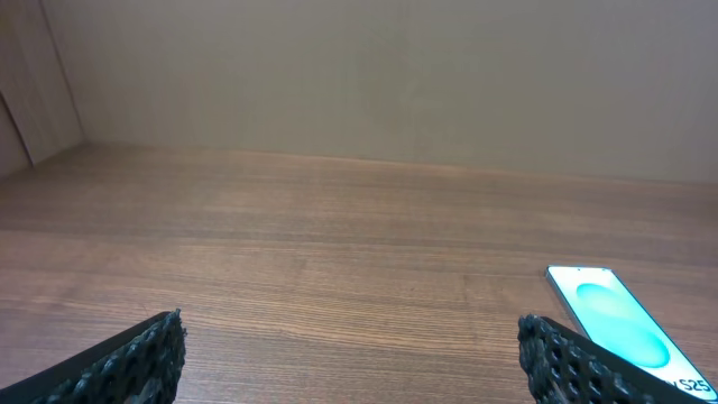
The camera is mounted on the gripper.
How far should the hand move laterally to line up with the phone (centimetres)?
right by 22.7
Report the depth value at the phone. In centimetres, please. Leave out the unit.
32.0
